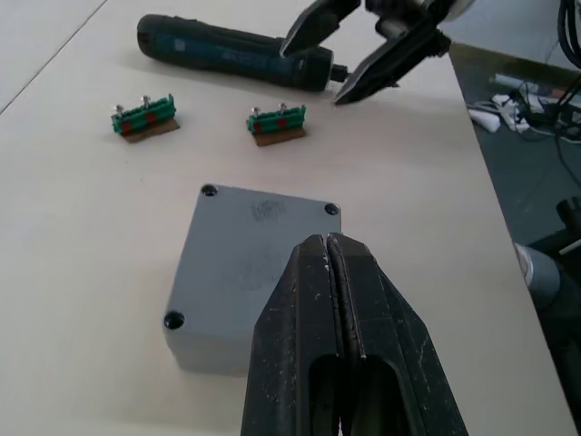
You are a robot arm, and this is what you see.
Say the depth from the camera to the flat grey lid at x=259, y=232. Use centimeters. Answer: 15.7 centimeters
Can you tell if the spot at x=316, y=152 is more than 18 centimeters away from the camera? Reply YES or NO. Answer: YES
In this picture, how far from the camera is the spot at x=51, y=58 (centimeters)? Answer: 30.3 centimeters
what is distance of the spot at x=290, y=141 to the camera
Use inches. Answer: 11.2 inches
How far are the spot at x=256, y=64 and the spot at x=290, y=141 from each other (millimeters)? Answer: 70 millimeters
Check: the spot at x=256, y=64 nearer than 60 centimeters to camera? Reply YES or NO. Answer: YES
